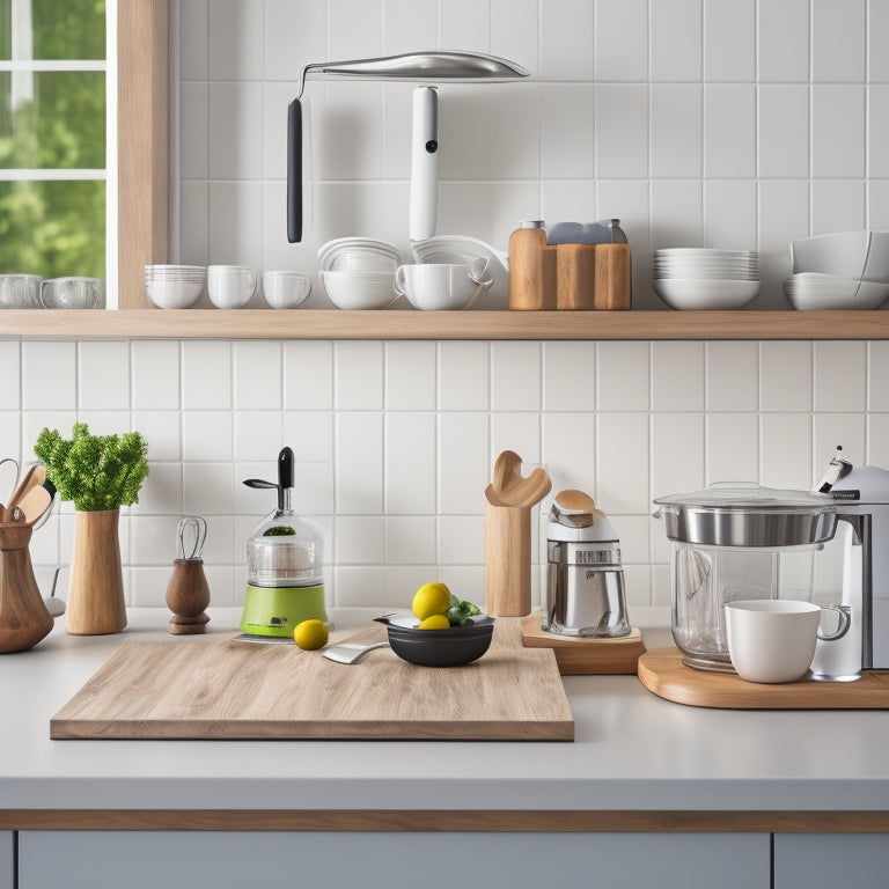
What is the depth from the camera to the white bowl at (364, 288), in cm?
168.5
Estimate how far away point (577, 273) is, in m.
1.646
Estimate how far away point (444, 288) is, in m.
1.652
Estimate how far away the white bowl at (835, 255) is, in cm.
169.7
